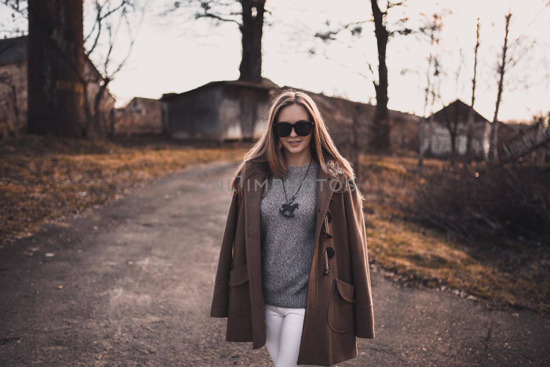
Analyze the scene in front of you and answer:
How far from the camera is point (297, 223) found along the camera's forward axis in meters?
2.05

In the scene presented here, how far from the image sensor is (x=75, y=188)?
7.60 meters

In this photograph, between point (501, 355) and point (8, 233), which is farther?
point (8, 233)

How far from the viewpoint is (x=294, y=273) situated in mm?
2021

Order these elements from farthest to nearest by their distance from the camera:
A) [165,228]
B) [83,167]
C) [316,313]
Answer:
[83,167] > [165,228] > [316,313]

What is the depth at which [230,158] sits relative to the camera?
599 inches

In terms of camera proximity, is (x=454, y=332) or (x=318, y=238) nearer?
(x=318, y=238)

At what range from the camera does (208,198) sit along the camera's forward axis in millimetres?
8398

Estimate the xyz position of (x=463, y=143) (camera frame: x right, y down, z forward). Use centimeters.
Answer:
(1337, -287, 2336)

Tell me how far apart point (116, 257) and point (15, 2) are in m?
11.1

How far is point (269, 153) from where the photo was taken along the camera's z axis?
223 centimetres

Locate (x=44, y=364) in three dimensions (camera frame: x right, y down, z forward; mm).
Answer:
(-1866, 1465, 2670)

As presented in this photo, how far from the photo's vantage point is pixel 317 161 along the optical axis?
227 centimetres

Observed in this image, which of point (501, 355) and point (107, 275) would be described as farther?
point (107, 275)

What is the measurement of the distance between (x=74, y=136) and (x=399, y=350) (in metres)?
12.7

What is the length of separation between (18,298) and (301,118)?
12.0 feet

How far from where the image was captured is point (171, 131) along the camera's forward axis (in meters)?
23.6

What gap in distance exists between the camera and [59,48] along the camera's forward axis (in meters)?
11.2

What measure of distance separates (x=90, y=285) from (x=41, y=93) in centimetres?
1004

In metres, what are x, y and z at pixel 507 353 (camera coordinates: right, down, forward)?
(2.17, 1.59, 3.07)

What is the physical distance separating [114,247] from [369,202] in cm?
648

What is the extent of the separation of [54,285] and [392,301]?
405cm

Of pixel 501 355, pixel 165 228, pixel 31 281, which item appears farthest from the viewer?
pixel 165 228
